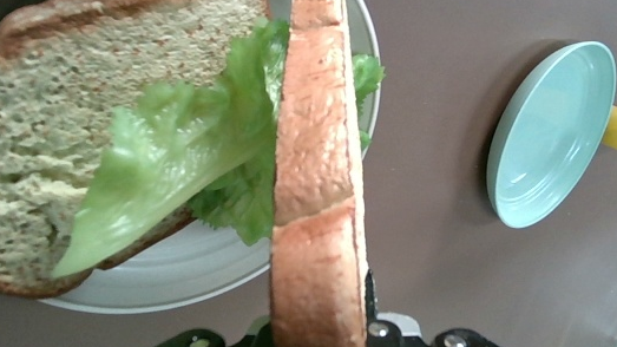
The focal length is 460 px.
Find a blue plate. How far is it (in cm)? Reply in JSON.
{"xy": [555, 119], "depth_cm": 47.2}
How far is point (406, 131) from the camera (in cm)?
33.9
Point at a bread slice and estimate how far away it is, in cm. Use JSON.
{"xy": [319, 259], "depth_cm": 10.2}
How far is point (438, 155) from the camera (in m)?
0.38
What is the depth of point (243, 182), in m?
0.22
